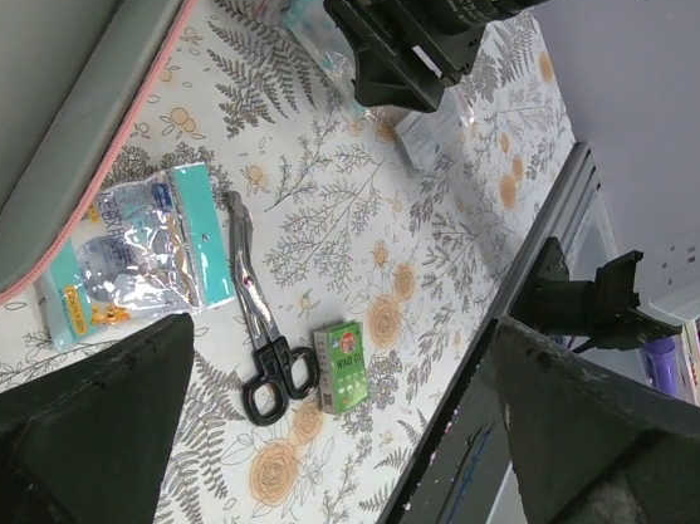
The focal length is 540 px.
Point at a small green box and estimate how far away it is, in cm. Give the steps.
Pixel: (337, 341)
Edges: (337, 325), (345, 410)
Span in the image = sqrt((345 - 337)^2 + (410 - 325)^2) = 85 px
Real span ≈ 6.0 cm
Depth = focal length * real span / span in the image = 540 * 6.0 / 85 = 38.1 cm
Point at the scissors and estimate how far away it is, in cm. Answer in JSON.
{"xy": [278, 358], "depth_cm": 34.9}
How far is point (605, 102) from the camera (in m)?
0.748
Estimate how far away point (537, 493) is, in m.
0.112
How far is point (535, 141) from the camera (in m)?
0.669
